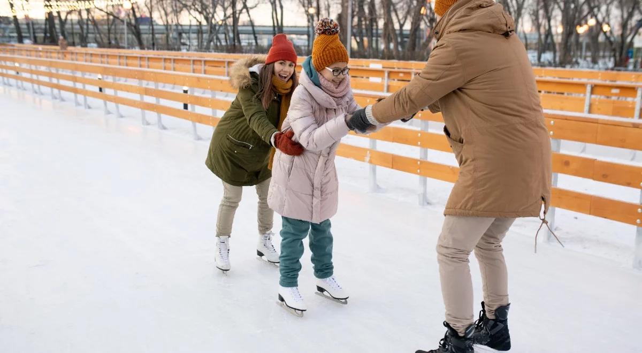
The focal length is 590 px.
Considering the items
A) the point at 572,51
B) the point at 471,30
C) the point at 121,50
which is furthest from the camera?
the point at 572,51

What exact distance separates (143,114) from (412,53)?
1878 centimetres

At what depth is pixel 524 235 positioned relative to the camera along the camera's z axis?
4.22 meters

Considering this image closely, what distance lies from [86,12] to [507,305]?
2379 inches

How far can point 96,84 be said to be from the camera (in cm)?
1123

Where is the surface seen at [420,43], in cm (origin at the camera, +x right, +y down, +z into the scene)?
(804, -1077, 4756)

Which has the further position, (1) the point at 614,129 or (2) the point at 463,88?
(1) the point at 614,129

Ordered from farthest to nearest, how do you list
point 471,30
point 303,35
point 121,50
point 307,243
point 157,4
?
point 303,35
point 157,4
point 121,50
point 307,243
point 471,30

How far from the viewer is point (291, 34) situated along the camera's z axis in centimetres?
6844

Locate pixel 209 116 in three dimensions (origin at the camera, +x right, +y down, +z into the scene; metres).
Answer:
(-1.47, -0.79, 7.75)

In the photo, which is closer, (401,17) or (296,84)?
(296,84)

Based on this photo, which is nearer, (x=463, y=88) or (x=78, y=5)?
(x=463, y=88)

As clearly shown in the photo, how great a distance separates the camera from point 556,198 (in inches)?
156

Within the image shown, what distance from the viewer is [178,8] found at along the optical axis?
48.8 m

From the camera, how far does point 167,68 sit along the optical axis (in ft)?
60.0

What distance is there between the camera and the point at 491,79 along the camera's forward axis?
2.10 metres

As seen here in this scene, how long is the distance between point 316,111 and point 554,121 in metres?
2.15

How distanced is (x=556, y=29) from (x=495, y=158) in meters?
45.1

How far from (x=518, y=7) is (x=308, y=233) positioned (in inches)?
1204

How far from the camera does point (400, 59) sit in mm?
27141

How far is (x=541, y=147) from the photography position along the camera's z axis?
2209 millimetres

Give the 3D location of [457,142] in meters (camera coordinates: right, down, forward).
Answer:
(0.53, -0.13, 2.26)

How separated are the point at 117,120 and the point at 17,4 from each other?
3591cm
